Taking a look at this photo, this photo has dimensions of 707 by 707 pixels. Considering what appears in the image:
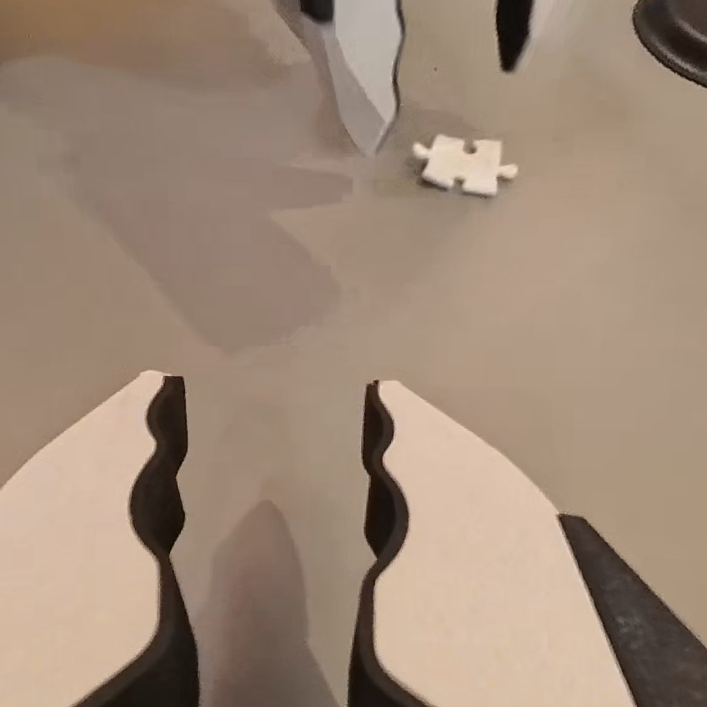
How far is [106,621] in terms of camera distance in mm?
69

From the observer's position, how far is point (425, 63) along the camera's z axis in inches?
12.28

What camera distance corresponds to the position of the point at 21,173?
0.244m

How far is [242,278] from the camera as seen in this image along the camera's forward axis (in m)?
0.228

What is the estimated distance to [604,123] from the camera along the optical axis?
300mm

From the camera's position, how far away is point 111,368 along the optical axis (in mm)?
200

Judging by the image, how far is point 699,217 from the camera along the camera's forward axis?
10.72 inches

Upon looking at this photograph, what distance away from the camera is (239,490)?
182 millimetres
